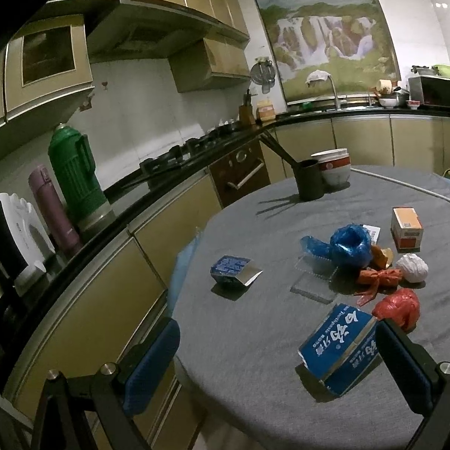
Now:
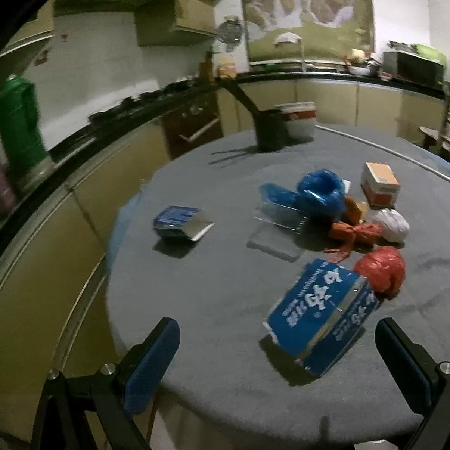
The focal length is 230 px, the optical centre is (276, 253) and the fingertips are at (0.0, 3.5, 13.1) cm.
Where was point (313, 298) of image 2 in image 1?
[336, 334]
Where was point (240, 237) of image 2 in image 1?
[285, 283]
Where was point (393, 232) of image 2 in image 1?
[413, 274]
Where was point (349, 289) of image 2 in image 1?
[363, 327]
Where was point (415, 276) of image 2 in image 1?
[431, 313]
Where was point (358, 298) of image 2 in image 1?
[370, 334]
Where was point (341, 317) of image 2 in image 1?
[356, 349]
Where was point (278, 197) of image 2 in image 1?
[315, 249]
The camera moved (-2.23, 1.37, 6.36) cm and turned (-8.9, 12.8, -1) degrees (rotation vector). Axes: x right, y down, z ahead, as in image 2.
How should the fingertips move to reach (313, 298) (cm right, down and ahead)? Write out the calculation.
In image 1: (336, 334)
Lens distortion: too large to triangulate
Depth by eye ~ 19.0 cm
Right of the camera ~ 3.2 cm
Down from the camera ~ 3.8 cm
From the fingertips = (right, down, depth) - fingertips = (3.2, 3.8, 19.0) - (0.0, 3.5, 13.1) = (3.2, 0.3, 5.9) cm
Is that point where the fingertips would close? no
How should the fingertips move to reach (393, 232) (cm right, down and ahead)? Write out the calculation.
In image 1: (413, 274)
Lens distortion: too large to triangulate
Depth by eye ~ 28.2 cm
Right of the camera ~ 16.0 cm
Down from the camera ~ -2.9 cm
From the fingertips = (right, down, depth) - fingertips = (16.0, -2.9, 28.2) - (0.0, 3.5, 13.1) = (16.0, -6.4, 15.1) cm
Is that point where the fingertips would close? no
